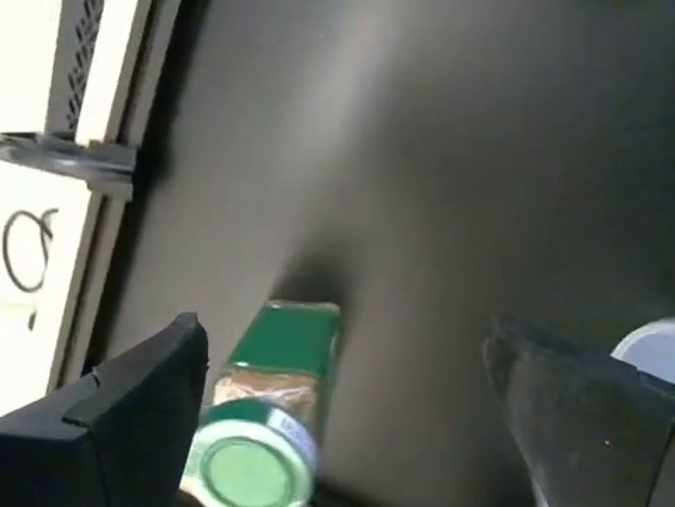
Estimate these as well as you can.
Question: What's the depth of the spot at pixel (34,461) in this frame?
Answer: 4.4 centimeters, roughly.

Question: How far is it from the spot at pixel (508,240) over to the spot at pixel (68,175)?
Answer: Estimated: 20.0 centimeters.

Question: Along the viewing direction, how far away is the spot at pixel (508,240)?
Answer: The spot at pixel (508,240) sits about 22.2 centimeters away.

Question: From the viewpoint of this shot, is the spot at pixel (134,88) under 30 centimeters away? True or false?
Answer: True

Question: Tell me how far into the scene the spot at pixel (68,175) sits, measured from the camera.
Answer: Around 18.4 centimeters.

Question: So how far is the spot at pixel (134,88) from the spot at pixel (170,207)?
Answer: About 6.2 centimeters.

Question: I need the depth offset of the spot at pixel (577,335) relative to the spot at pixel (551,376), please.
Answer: I'd say 14.7 centimeters.

